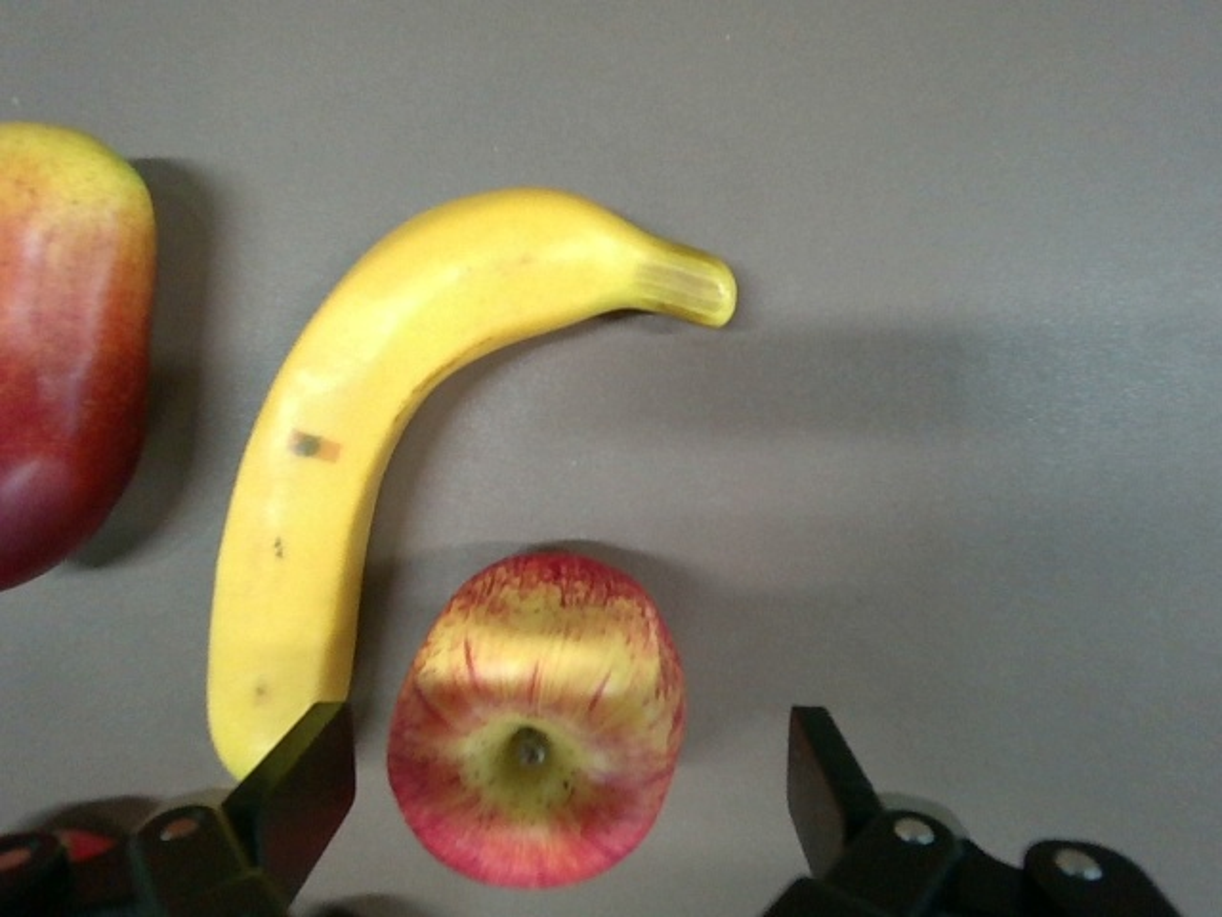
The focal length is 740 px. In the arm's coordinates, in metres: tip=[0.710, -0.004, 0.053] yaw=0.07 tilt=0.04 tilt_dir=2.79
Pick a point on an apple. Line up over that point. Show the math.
Apple: pixel (539, 746)
Going straight down, the gripper lands at: (570, 746)
Offset right in the image ≈ -0.007 m
Offset up in the image ≈ 0.000 m
Image right, in the arm's axes = (cos(yaw), sin(yaw)) = (cos(0.07), sin(0.07)) = (0.998, 0.070)
Image up, in the arm's axes = (-sin(yaw), cos(yaw)) = (-0.070, 0.998)
Move = offset right * image right + offset up * image up = -0.007 * (0.998, 0.070) + 0.000 * (-0.070, 0.998) = (-0.007, 0.000) m
New position = tip + move = (0.710, -0.004) + (-0.007, 0.000) = (0.703, -0.004) m
Distance to move = sqrt((-0.007)^2 + 0.000^2) = 0.007 m
Already lined up (within 0.02 m)? 0.007 < 0.02, so yes
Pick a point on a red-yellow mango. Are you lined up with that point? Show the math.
Red-yellow mango: pixel (67, 344)
Going straight down, the gripper lands at: (570, 746)
Offset right in the image ≈ -0.118 m
Offset up in the image ≈ 0.093 m
Image right, in the arm's axes = (cos(yaw), sin(yaw)) = (cos(0.07), sin(0.07)) = (0.998, 0.070)
Image up, in the arm's axes = (-sin(yaw), cos(yaw)) = (-0.070, 0.998)
Move = offset right * image right + offset up * image up = -0.118 * (0.998, 0.070) + 0.093 * (-0.070, 0.998) = (-0.124, 0.085) m
New position = tip + move = (0.710, -0.004) + (-0.124, 0.085) = (0.586, 0.081) m
Distance to move = sqrt((-0.124)^2 + 0.085^2) = 0.150 m
Lined up (within 0.02 m)? 0.150 >= 0.02, so no
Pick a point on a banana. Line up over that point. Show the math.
Banana: pixel (382, 459)
Going straight down, the gripper lands at: (570, 746)
Offset right in the image ≈ -0.050 m
Offset up in the image ≈ 0.064 m
Image right, in the arm's axes = (cos(yaw), sin(yaw)) = (cos(0.07), sin(0.07)) = (0.998, 0.070)
Image up, in the arm's axes = (-sin(yaw), cos(yaw)) = (-0.070, 0.998)
Move = offset right * image right + offset up * image up = -0.050 * (0.998, 0.070) + 0.064 * (-0.070, 0.998) = (-0.054, 0.060) m
New position = tip + move = (0.710, -0.004) + (-0.054, 0.060) = (0.656, 0.056) m
Distance to move = sqrt((-0.054)^2 + 0.060^2) = 0.081 m
Already lined up (within 0.02 m)? 0.081 >= 0.02, so no
